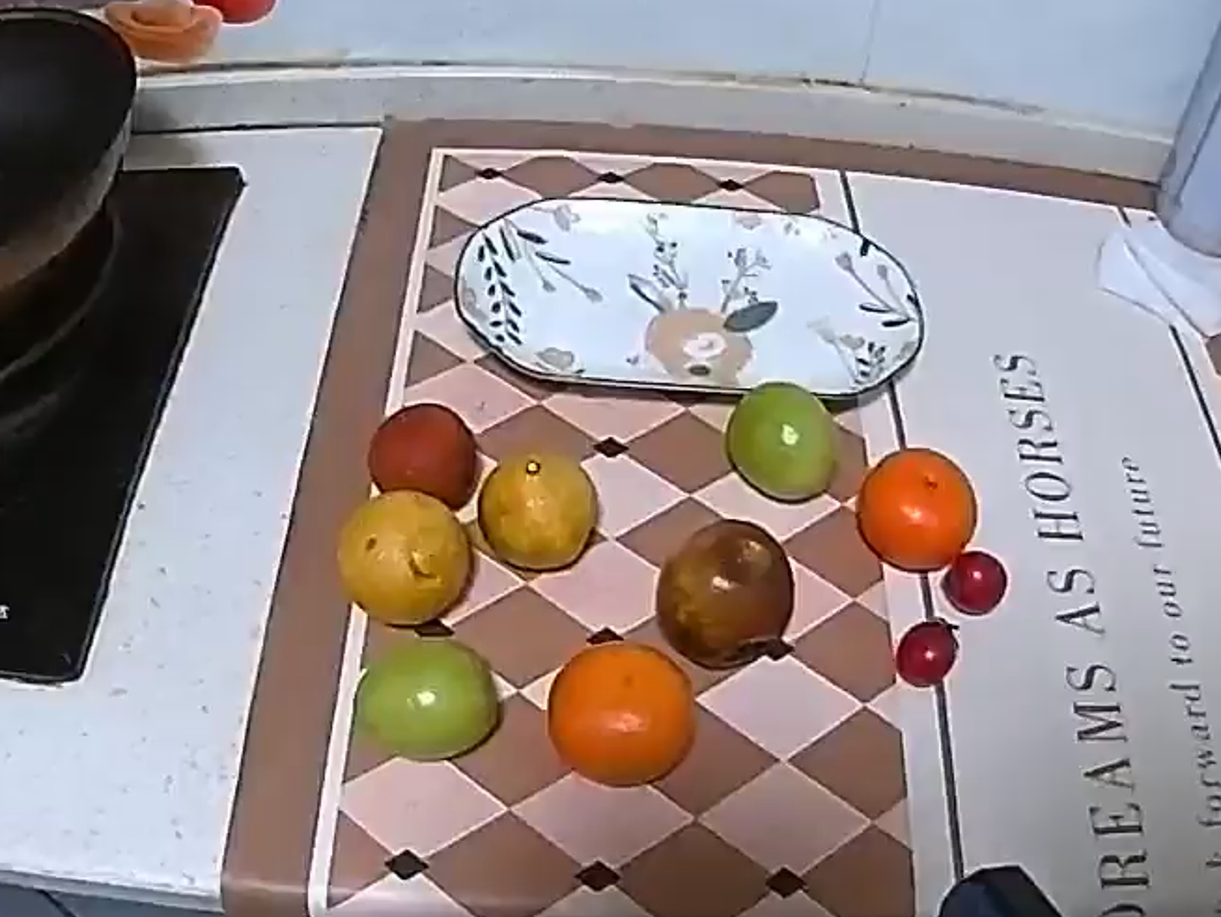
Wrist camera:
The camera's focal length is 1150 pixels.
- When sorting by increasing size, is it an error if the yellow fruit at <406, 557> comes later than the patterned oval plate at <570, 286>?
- Yes
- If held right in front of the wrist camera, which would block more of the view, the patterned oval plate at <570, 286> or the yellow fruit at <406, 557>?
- The patterned oval plate
